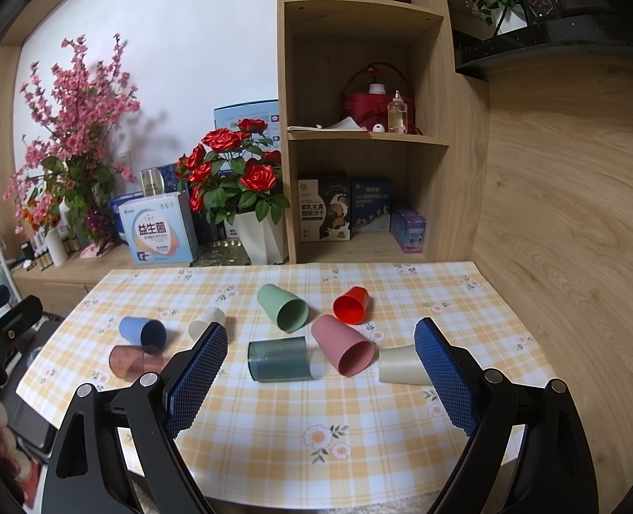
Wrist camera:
Of the point at x=458, y=136 and the teal cup near x=279, y=358, which sits deeper in the scene? Answer in JSON.
Answer: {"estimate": "point at x=458, y=136"}
Checking: how far is the point at x=196, y=381 from my camera right now? (in metres) Answer in JSON.
Answer: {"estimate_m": 0.080}
Does the point at x=350, y=204 appear closer to the camera than the point at x=255, y=284 in this picture? Answer in JSON.
Answer: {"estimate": false}
